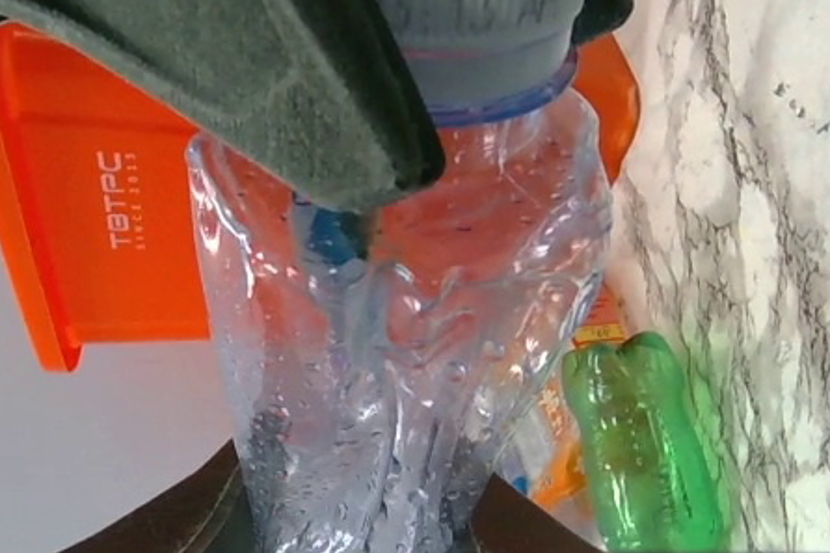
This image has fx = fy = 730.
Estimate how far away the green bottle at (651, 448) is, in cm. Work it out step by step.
Actual span ≈ 5.7 cm
Edges: (586, 464), (698, 437)
Apparent span = √((698 - 586)² + (464 - 437)²) = 115 px
Depth = focal length · actual span / apparent span = 730 · 5.7 / 115 = 36.2 cm
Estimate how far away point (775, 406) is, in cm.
33.3
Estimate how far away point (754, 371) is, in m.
0.347
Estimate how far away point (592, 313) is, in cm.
44.5
